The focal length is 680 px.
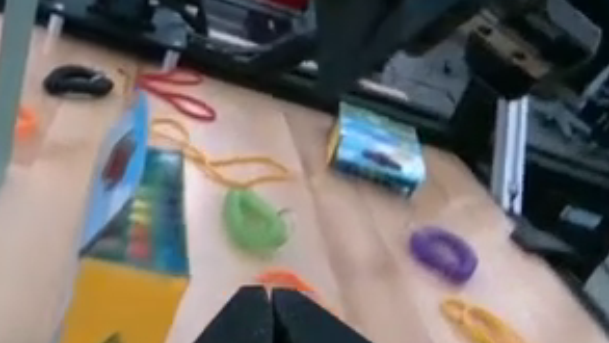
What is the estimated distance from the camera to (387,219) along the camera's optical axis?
19.61 inches

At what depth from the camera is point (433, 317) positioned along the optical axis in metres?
0.395

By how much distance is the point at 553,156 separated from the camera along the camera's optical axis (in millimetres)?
767

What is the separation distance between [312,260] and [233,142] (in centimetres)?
15.4

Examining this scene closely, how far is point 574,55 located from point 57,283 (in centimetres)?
25.3

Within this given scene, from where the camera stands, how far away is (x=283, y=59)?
658mm

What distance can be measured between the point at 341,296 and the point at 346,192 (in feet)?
0.483

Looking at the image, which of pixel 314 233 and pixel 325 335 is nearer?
pixel 325 335

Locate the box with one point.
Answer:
(123, 260)

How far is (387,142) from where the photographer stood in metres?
0.573

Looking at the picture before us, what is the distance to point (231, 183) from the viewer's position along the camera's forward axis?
1.477 feet

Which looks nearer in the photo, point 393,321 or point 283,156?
point 393,321

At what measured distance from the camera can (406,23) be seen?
29.1cm

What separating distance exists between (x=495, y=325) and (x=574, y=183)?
0.380 m

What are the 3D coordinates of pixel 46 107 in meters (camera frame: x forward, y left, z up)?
(0.446, 0.177, 0.045)

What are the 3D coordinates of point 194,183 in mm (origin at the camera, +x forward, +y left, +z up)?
(432, 72, -8)

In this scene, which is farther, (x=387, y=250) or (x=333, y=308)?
(x=387, y=250)

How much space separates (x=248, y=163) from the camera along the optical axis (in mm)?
493
